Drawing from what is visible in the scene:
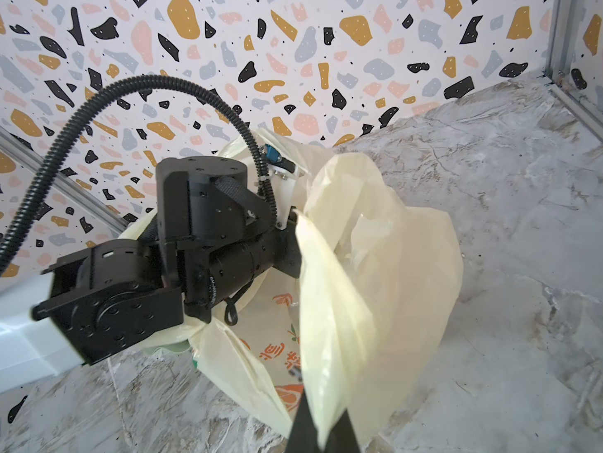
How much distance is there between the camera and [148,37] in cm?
56.2

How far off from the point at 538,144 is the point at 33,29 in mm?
915

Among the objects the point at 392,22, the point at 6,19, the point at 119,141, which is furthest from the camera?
the point at 119,141

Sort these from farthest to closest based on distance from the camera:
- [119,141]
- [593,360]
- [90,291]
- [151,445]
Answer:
[119,141], [151,445], [593,360], [90,291]

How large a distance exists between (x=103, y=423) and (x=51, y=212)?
0.58m

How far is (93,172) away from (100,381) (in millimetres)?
526

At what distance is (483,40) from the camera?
499 mm

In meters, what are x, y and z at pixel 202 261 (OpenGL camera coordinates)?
(-0.068, -0.023, -0.199)

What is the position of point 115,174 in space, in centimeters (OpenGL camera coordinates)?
(-51.2, 13.4, -81.1)

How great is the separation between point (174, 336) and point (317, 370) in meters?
0.17

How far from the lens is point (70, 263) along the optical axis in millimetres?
218

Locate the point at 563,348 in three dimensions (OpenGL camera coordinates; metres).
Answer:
(0.260, -0.113, -0.254)

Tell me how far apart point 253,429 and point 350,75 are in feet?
1.96

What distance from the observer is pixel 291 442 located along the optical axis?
6.2 centimetres

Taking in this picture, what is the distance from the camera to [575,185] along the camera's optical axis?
13.35 inches

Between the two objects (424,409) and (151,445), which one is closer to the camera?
(424,409)

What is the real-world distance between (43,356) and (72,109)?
68.2 centimetres

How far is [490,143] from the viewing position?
1.462 feet

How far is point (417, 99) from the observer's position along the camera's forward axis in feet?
1.93

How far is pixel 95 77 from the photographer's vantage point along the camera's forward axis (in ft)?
2.04

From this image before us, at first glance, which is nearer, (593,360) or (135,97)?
(593,360)

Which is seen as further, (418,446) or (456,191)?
(456,191)

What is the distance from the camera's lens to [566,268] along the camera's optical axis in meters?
0.29
